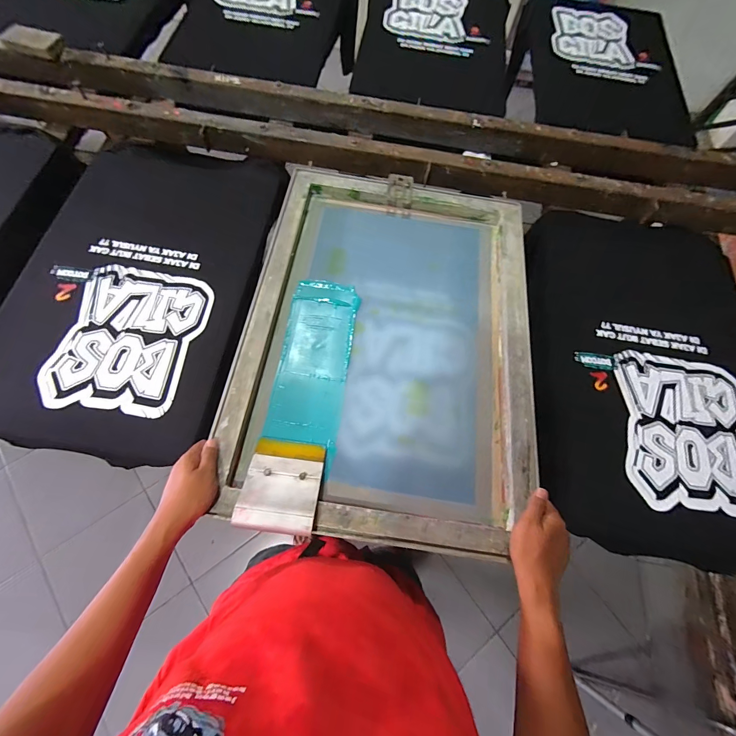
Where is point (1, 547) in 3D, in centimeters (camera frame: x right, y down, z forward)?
(-132.0, 64.8, 116.6)

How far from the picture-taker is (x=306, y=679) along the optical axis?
0.788 ft

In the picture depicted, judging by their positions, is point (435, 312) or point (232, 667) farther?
point (435, 312)

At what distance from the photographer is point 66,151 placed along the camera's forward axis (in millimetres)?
743

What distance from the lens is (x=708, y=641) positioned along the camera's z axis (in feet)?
4.07

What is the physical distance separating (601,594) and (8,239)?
83.73 inches

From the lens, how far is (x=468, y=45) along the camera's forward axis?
93.9 cm

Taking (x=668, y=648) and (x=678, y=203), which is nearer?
(x=678, y=203)

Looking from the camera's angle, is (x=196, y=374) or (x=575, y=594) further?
(x=575, y=594)

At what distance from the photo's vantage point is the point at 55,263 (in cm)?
61.9

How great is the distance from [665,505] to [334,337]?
591mm

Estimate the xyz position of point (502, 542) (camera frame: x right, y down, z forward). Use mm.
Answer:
(180, 234, 456)

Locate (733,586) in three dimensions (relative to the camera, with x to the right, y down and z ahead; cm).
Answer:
(129.0, 77.2, 122.5)

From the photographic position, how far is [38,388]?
0.53 metres

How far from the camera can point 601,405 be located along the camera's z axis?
0.60 meters

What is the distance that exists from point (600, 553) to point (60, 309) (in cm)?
193.7

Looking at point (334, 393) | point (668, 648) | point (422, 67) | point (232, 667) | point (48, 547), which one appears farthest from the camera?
point (668, 648)

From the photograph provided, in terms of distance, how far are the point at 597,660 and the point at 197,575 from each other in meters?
1.52

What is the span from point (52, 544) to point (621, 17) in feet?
8.34

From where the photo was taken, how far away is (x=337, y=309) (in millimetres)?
605

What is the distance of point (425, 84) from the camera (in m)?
0.96

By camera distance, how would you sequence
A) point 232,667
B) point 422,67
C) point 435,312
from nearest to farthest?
point 232,667, point 435,312, point 422,67

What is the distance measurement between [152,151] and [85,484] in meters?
1.24
